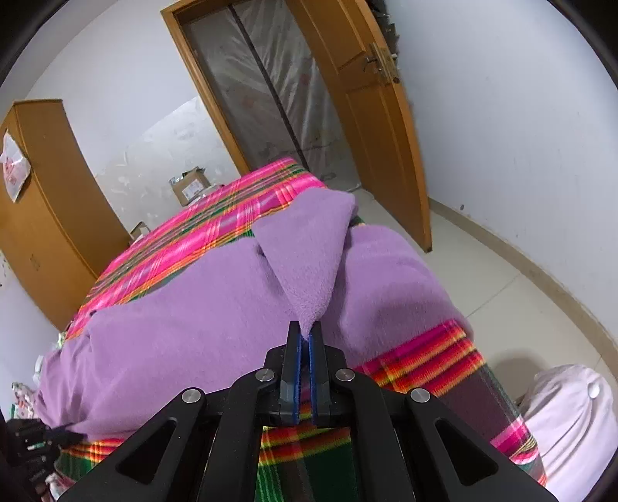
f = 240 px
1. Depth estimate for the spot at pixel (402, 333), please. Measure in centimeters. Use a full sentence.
The distance between the lens and the spot at pixel (402, 333) is 12.5 centimeters.
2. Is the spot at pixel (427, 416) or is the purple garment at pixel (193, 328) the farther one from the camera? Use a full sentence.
Seen from the camera, of the spot at pixel (427, 416) and the purple garment at pixel (193, 328) the further one is the purple garment at pixel (193, 328).
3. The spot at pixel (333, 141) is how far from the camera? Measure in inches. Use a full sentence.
From the lens, the spot at pixel (333, 141) is about 67.7 inches away.
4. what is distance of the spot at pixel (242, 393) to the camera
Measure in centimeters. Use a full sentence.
The spot at pixel (242, 393) sits 6.8 centimeters from the camera.
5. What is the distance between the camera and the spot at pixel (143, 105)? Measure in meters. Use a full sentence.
The spot at pixel (143, 105) appears at a camera distance of 0.984 meters.
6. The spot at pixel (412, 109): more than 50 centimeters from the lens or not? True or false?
true
